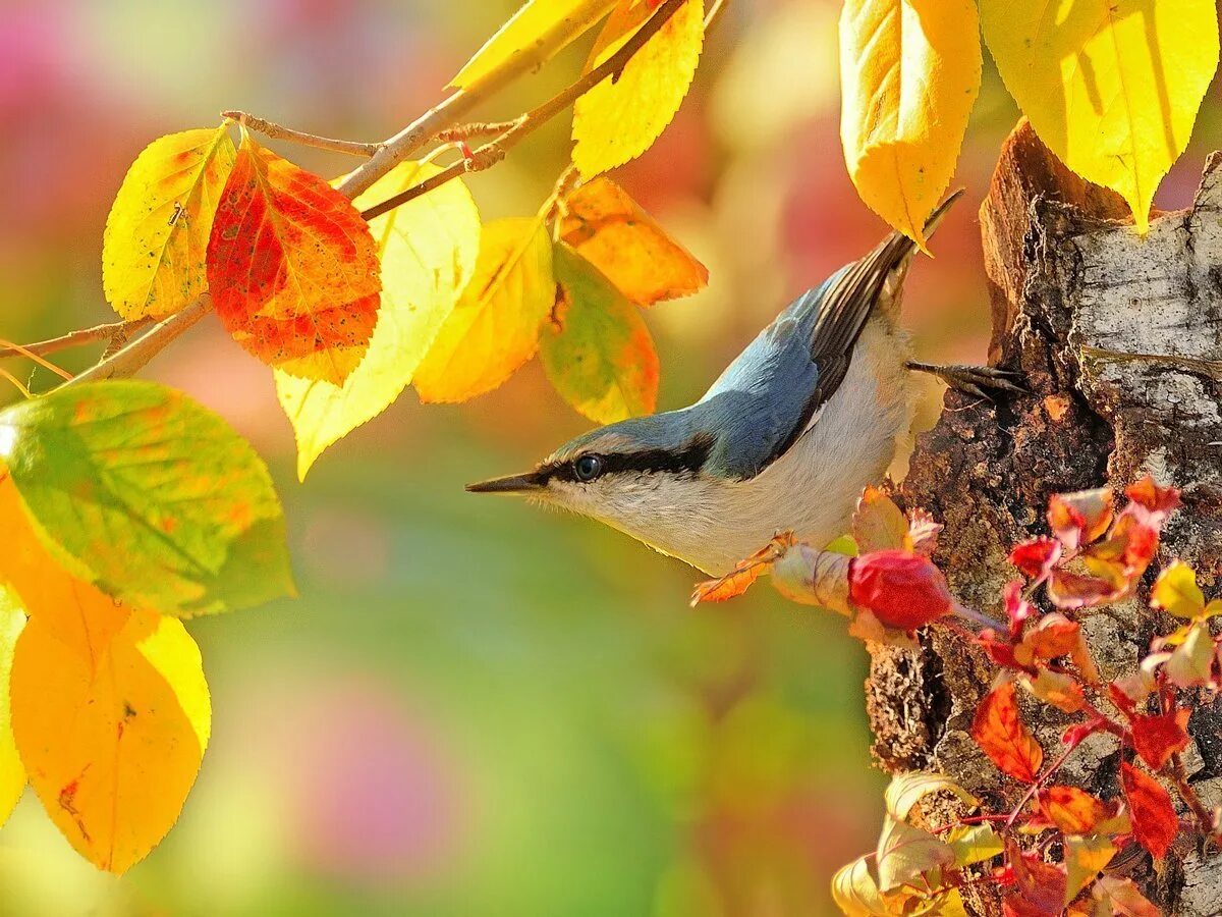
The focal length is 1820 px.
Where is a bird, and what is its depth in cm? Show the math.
Position in the image: (765, 429)
Edges: (482, 493), (960, 190)
Span in pixels = √((960 - 482)² + (493 - 190)²) = 566 px
True span ≈ 12.3 cm
Distance from the camera = focal length · true span / span in pixels = 1820 · 12.3 / 566 = 39.6 cm
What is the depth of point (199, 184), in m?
0.28
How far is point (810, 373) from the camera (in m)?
0.41
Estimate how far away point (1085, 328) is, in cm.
30.7
